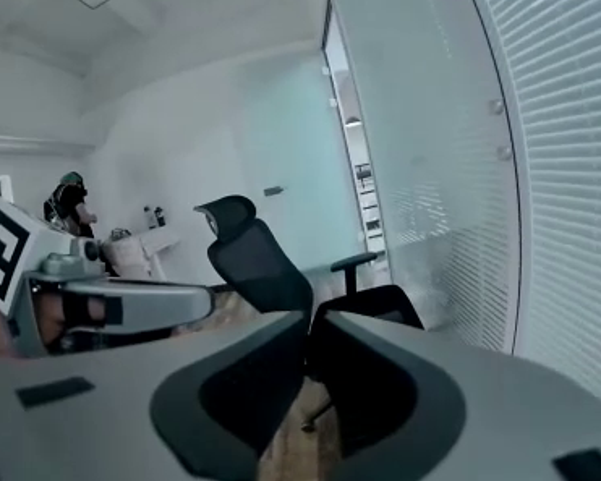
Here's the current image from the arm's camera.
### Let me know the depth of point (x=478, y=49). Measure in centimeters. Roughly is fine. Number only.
35

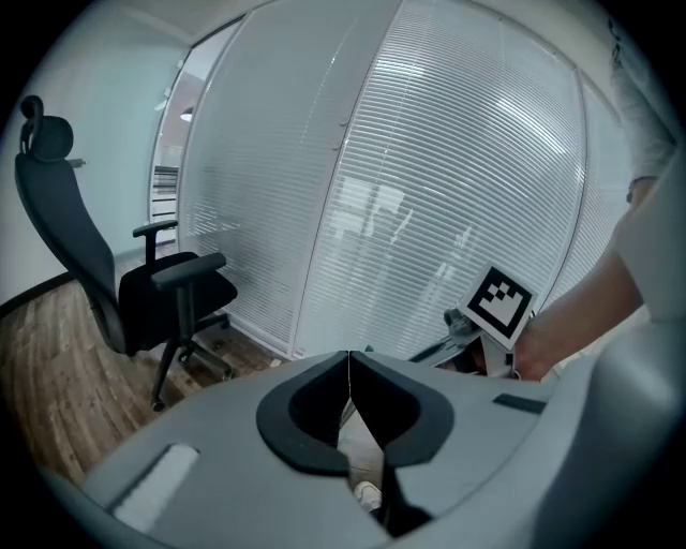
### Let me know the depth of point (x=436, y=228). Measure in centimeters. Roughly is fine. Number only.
53

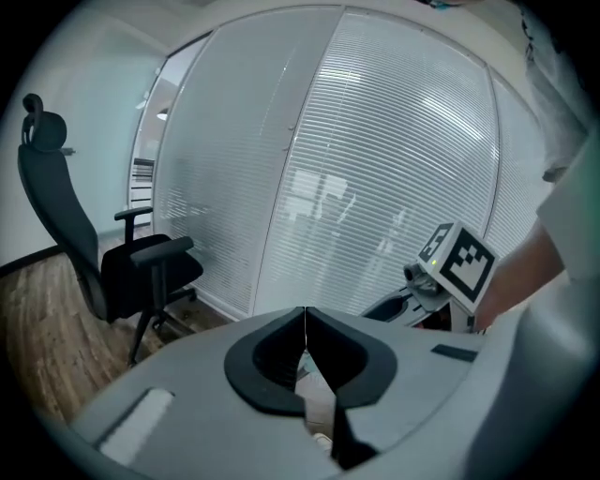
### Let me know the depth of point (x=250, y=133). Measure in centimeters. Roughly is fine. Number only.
58

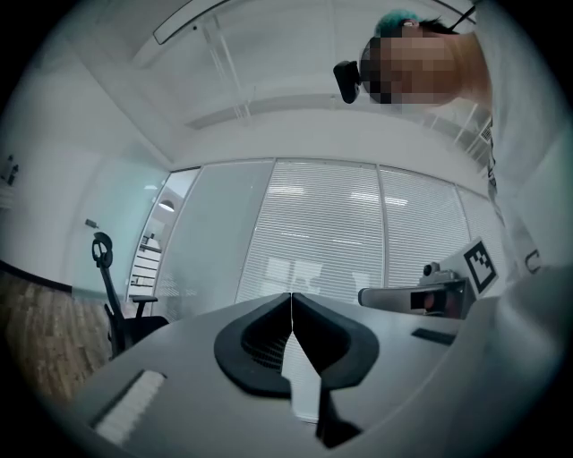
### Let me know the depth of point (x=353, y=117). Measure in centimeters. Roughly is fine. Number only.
142

